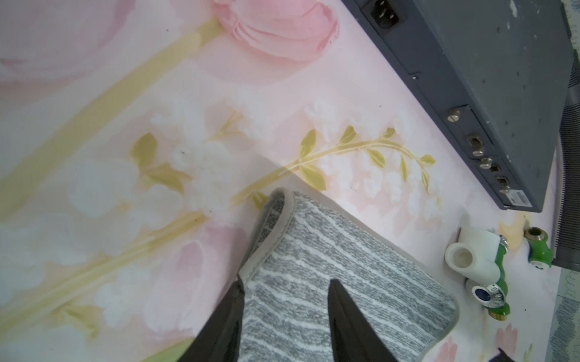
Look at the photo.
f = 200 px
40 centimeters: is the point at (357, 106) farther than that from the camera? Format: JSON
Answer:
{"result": false}
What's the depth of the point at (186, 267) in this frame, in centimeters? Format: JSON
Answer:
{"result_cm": 13.4}
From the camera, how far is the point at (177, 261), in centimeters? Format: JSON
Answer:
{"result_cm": 13.2}
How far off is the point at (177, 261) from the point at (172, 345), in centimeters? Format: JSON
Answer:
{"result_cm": 5.2}
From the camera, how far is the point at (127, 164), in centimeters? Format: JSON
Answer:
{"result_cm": 11.9}
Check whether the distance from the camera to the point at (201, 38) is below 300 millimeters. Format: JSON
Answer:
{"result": true}
